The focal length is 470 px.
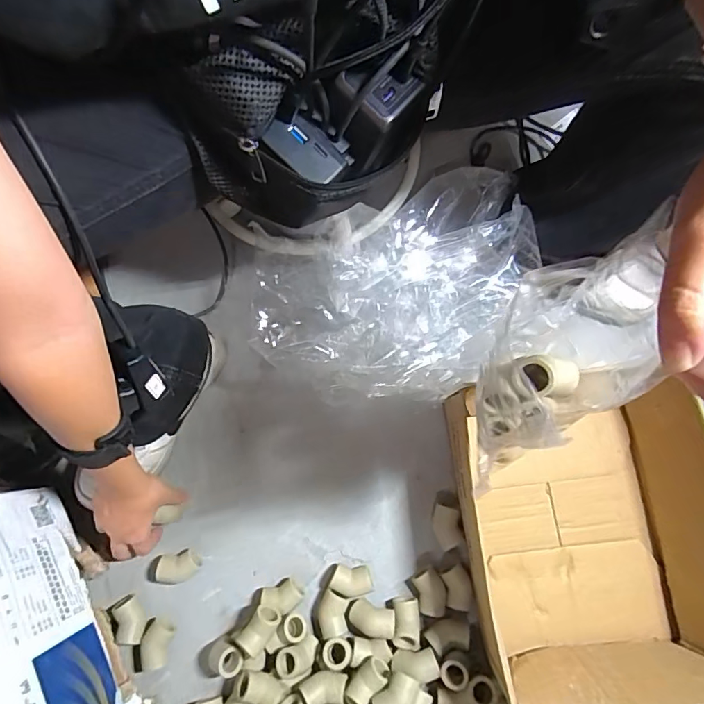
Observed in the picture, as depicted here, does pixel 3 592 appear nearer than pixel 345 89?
No

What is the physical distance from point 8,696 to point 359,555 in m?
0.33

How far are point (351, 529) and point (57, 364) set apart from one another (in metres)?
0.38

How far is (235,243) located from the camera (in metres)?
0.61

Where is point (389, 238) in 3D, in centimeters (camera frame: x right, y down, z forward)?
(4.2, -12.8, 53.4)

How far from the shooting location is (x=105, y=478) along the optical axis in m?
0.44

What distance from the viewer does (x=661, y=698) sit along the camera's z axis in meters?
0.41

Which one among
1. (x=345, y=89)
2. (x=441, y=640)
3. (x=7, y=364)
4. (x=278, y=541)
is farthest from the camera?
(x=278, y=541)

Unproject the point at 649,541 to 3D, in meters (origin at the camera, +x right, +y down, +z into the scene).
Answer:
(0.339, 0.217, 0.540)

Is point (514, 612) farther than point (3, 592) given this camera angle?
Yes

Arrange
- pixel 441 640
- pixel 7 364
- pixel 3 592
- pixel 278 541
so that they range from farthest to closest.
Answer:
pixel 278 541 → pixel 441 640 → pixel 3 592 → pixel 7 364

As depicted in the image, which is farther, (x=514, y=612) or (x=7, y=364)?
(x=514, y=612)

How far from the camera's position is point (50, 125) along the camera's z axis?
0.907ft

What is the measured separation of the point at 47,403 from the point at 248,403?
0.978 ft

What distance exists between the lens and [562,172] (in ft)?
1.42

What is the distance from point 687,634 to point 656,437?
197 millimetres

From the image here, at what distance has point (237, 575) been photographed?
1.788ft

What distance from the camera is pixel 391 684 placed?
0.46 m

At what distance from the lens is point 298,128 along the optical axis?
32.8 centimetres

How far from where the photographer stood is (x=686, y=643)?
0.48m

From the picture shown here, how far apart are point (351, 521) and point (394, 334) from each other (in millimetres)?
230

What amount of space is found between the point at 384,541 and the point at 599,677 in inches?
9.31

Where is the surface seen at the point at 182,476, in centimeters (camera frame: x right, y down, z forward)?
(-20.5, 15.1, 57.4)
